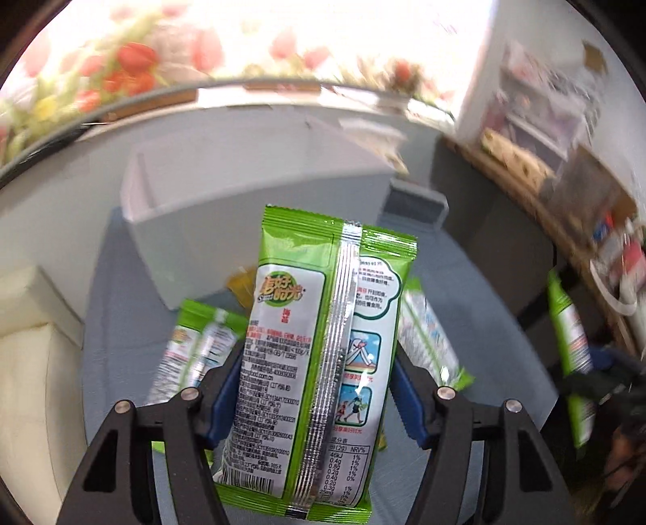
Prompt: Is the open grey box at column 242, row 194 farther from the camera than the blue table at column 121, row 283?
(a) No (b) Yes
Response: (a) No

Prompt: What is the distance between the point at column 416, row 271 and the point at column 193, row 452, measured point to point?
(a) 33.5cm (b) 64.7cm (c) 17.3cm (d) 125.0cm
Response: (a) 33.5cm

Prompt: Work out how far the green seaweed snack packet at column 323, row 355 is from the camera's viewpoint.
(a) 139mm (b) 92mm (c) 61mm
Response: (b) 92mm

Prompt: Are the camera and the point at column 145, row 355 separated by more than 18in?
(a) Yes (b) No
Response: (b) No

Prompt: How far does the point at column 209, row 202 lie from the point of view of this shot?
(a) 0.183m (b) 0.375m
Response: (a) 0.183m

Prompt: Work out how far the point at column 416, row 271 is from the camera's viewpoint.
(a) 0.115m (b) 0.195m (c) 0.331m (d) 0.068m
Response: (c) 0.331m

